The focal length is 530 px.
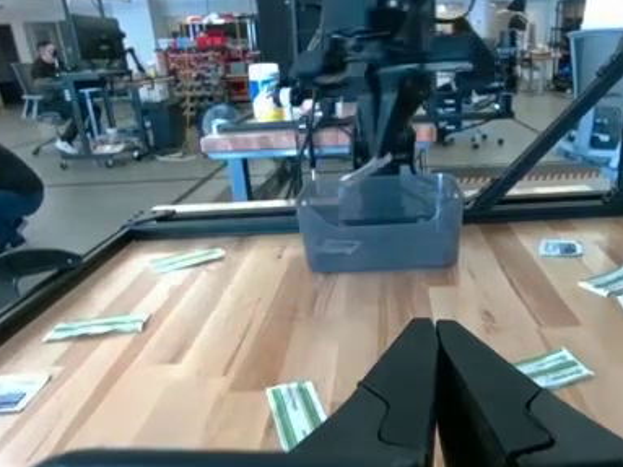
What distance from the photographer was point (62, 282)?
66.0 centimetres

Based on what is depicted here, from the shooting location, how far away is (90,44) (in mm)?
4549

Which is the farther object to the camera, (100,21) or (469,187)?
(100,21)

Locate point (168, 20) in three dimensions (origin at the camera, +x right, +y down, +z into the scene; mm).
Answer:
(-1139, -1735, 4599)

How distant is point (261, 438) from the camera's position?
36.6 cm

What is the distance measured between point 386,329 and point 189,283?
26.6 centimetres

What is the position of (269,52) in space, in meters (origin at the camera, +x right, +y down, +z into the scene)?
(-0.220, -1.004, 3.053)

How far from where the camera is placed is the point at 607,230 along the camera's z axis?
0.670 meters

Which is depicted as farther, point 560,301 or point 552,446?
point 560,301

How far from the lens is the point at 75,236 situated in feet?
10.687

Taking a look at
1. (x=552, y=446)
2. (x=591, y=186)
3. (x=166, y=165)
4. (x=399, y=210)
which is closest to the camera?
(x=552, y=446)

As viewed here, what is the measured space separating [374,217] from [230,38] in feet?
13.406

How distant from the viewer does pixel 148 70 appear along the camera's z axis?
4669mm

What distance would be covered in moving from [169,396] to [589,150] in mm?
776

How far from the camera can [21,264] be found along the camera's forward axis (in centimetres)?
66.6

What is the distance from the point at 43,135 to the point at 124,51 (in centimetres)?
108.2

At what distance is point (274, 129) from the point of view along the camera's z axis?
218.0cm

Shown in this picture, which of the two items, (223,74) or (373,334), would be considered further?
(223,74)

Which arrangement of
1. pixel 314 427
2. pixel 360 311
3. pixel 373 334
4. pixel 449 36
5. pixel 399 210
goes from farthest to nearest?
1. pixel 399 210
2. pixel 360 311
3. pixel 373 334
4. pixel 449 36
5. pixel 314 427

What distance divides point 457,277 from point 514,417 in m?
0.534

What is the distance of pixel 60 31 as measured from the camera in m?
4.697

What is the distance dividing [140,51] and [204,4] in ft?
2.195

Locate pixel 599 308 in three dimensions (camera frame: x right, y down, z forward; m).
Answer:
(0.281, 0.073, 0.475)
